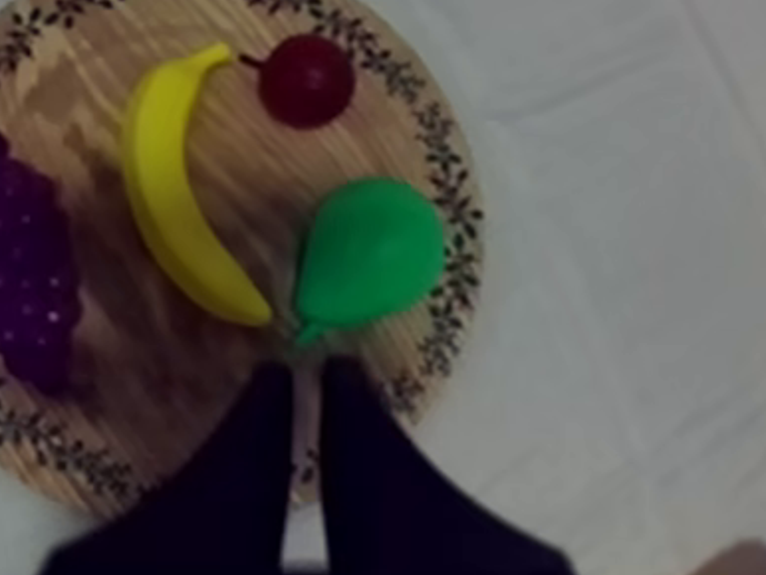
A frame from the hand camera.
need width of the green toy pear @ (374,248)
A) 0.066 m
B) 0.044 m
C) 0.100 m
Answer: A
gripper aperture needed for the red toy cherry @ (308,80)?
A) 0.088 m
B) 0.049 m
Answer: B
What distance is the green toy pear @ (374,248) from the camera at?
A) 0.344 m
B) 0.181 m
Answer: A
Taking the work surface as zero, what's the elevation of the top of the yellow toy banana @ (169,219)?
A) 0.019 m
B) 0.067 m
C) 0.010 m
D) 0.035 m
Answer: D
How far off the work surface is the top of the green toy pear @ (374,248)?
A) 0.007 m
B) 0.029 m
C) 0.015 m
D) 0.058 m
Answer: D
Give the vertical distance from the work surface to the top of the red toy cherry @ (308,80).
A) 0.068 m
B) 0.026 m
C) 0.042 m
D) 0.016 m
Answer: C
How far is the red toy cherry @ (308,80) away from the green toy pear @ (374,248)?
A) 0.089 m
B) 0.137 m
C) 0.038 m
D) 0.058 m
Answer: A
